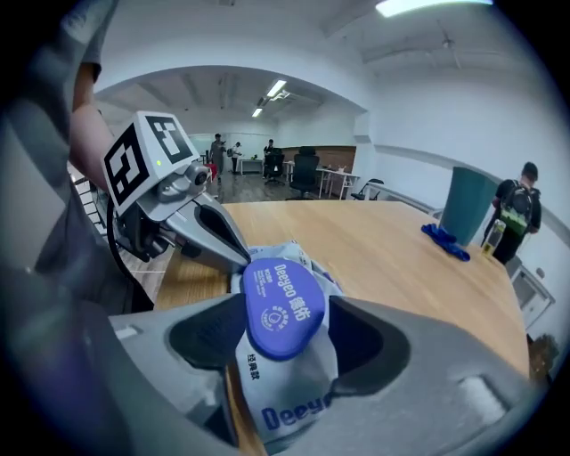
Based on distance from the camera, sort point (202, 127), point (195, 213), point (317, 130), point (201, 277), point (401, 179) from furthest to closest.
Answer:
point (202, 127) → point (317, 130) → point (401, 179) → point (201, 277) → point (195, 213)

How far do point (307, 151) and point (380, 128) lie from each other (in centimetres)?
152.6

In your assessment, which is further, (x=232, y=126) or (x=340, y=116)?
(x=232, y=126)

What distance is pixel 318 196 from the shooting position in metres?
3.296

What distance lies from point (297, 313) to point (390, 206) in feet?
2.565

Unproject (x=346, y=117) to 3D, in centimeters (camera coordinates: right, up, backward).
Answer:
(140.7, 268.5, -251.8)

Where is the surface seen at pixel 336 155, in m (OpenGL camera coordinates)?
(1.265, 1.904, -3.115)

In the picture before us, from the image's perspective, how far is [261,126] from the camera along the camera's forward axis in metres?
5.064

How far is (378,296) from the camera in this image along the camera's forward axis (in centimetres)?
15.2

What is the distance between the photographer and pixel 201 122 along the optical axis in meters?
4.023

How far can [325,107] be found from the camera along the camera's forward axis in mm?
2933

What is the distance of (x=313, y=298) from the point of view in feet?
0.332

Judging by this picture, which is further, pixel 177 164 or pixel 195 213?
pixel 195 213

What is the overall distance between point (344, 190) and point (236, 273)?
10.964 ft

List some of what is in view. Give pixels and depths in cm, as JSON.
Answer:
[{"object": "lid", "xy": [280, 306], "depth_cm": 9.8}]

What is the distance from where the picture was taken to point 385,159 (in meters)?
2.108

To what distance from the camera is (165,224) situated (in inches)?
3.79

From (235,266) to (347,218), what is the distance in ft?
1.133
